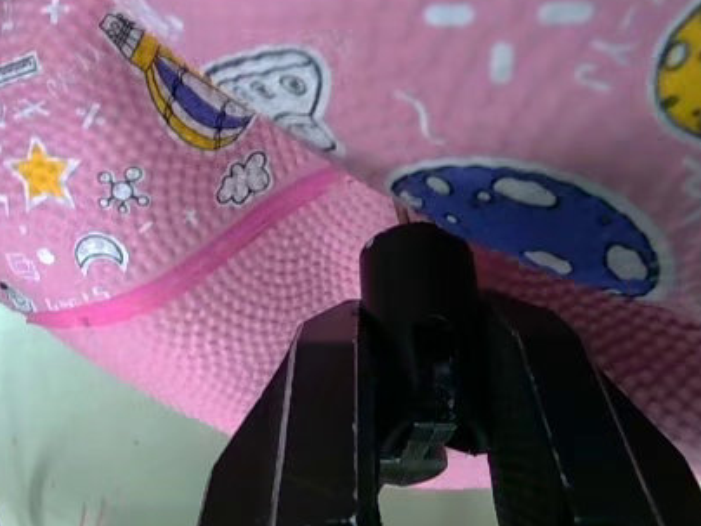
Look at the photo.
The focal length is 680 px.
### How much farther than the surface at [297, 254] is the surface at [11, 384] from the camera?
Approximately 0.170 m.

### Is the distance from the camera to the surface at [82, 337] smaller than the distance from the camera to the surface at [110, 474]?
Yep.

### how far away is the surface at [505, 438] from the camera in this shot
Approximately 0.080 m.

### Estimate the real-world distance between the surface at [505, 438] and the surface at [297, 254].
Approximately 0.049 m.

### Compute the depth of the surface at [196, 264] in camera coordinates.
Approximately 0.105 m.

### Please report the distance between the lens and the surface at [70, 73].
Approximately 0.095 m.

